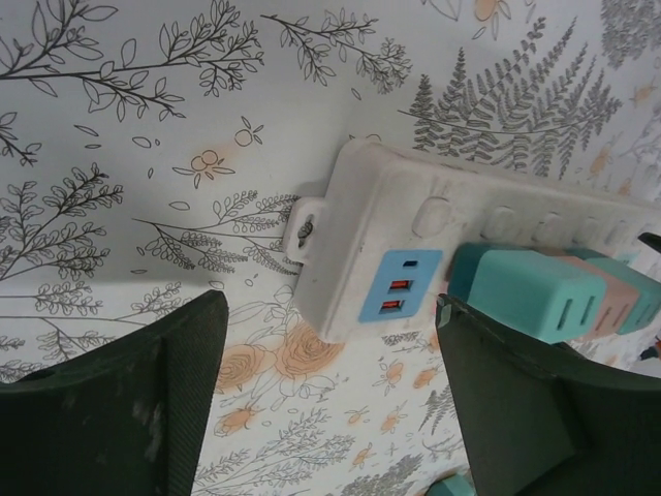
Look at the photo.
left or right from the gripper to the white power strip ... right
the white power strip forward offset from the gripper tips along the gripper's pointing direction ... 0.8 inches
